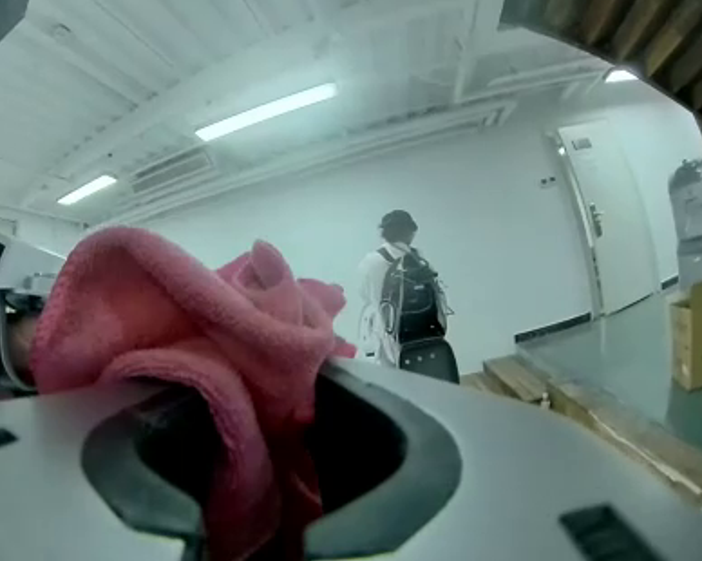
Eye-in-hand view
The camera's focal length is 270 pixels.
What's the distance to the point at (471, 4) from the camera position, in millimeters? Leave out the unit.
1243
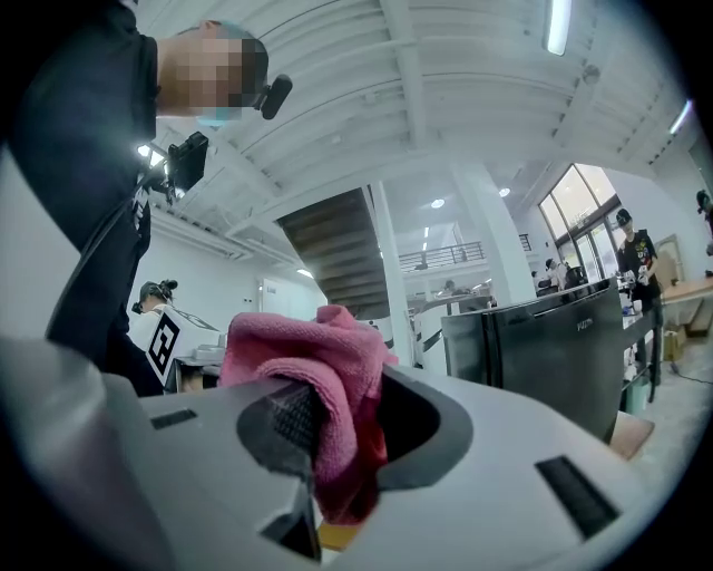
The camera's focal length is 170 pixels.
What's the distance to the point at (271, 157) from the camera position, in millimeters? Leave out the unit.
1475
